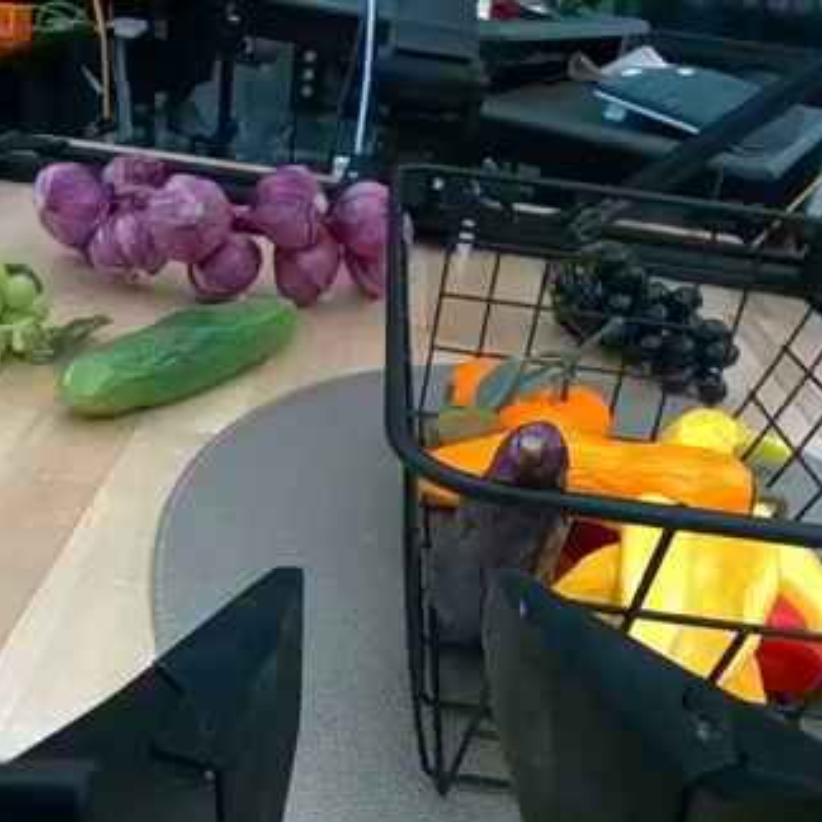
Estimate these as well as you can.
Considering only horizontal position, should the cucumber be moved right or left to be centred in the frame? Answer: right
In the wrist camera image, does the red pepper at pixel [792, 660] need to be moved right or left to be at the cucumber? Answer: left
To land on the red pepper, should the cucumber move up or down on screen? Answer: down
is the red pepper closer to the camera than the cucumber or farther? one word please Answer: closer
Does the cucumber exceed the width that fits between gripper fingers opened to 9.2 centimetres? True or false? Answer: false
